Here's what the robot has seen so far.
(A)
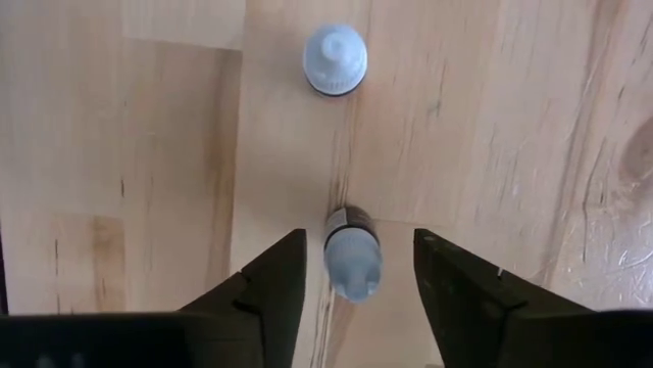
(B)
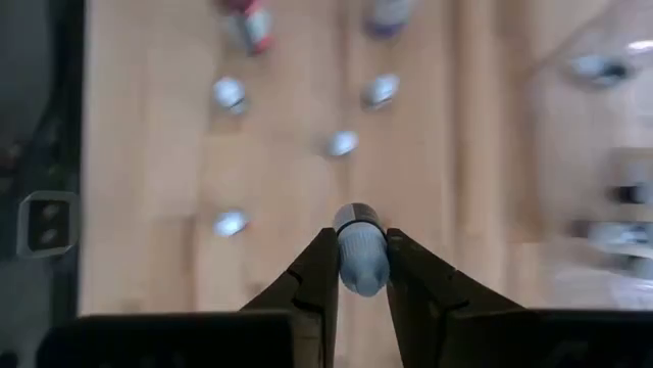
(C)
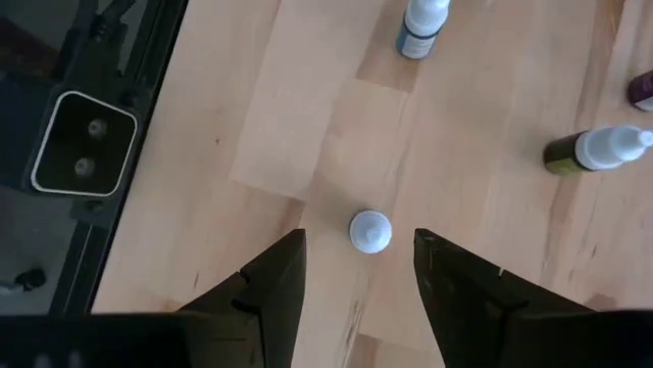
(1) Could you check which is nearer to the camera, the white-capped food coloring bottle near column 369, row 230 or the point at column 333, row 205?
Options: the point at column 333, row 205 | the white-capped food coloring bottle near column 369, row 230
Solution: the white-capped food coloring bottle near column 369, row 230
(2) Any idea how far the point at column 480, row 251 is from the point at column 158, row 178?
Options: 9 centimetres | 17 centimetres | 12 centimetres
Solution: 17 centimetres
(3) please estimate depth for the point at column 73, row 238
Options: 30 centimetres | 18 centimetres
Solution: 18 centimetres
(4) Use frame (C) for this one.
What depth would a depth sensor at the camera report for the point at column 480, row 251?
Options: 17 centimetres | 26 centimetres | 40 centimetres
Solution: 17 centimetres
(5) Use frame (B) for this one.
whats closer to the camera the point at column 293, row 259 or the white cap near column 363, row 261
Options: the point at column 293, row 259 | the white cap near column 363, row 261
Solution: the white cap near column 363, row 261
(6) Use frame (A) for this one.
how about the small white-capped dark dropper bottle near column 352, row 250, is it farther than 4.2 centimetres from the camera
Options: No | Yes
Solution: Yes
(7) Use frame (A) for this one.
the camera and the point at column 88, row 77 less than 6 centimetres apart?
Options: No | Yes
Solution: No
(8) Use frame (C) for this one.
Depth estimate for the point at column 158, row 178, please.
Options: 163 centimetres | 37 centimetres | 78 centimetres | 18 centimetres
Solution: 18 centimetres
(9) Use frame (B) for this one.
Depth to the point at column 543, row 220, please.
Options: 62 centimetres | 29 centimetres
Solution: 29 centimetres
